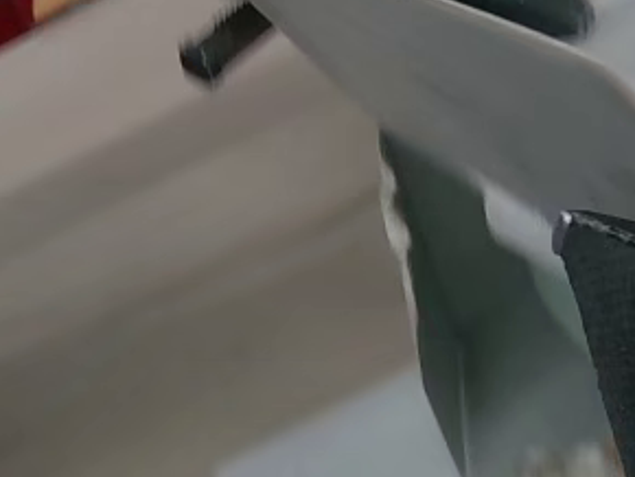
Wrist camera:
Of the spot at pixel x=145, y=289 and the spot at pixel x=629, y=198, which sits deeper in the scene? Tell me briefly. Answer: The spot at pixel x=145, y=289 is the farther one.
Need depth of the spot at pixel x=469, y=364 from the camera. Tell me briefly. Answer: Approximately 0.266 meters.
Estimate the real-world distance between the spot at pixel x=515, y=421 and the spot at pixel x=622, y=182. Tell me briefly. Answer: 0.145 meters or so.
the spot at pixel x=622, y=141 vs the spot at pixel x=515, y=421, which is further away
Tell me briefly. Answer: The spot at pixel x=515, y=421, by depth.
